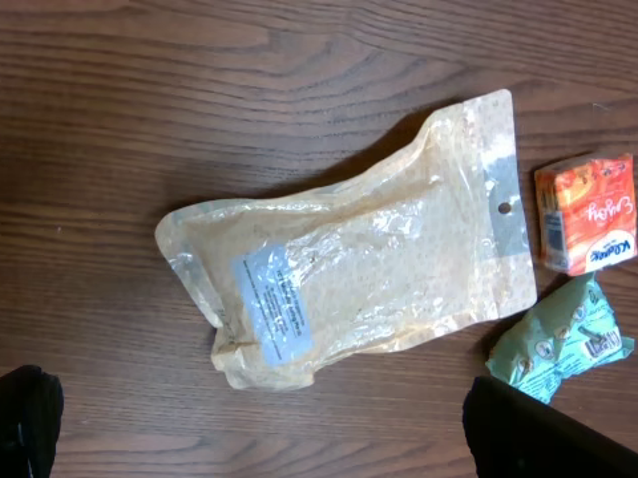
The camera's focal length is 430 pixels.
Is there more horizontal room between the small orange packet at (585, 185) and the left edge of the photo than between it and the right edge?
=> yes
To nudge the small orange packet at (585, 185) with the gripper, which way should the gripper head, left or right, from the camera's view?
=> right
